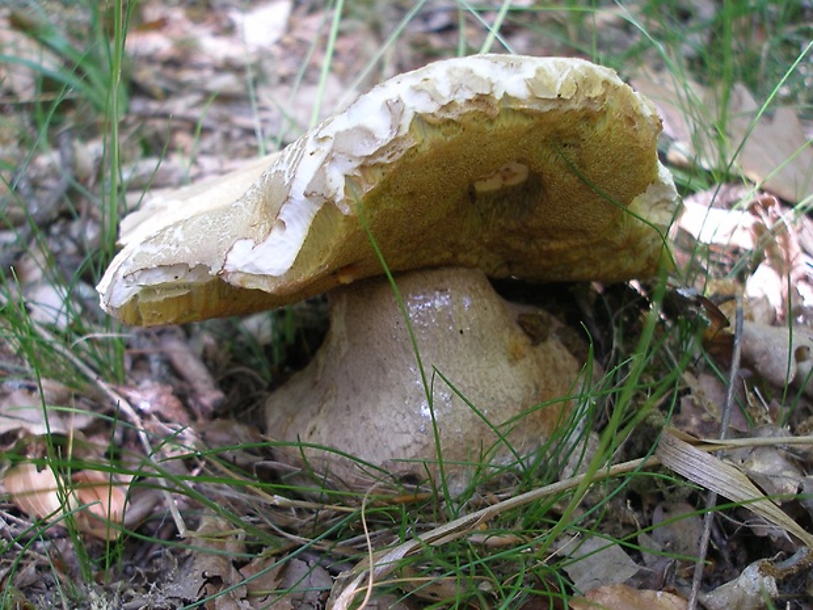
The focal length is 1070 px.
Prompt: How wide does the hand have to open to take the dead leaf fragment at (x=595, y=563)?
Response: The real-world width of the dead leaf fragment at (x=595, y=563) is close to 13 mm.

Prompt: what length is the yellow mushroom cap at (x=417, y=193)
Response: The longest measurement of the yellow mushroom cap at (x=417, y=193) is around 133 mm.

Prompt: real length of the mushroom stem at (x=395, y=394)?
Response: Lengthwise, the mushroom stem at (x=395, y=394) comes in at around 87 mm.

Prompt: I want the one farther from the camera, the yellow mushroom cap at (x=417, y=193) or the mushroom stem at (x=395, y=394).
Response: Between the yellow mushroom cap at (x=417, y=193) and the mushroom stem at (x=395, y=394), the greater distance from the camera belongs to the mushroom stem.

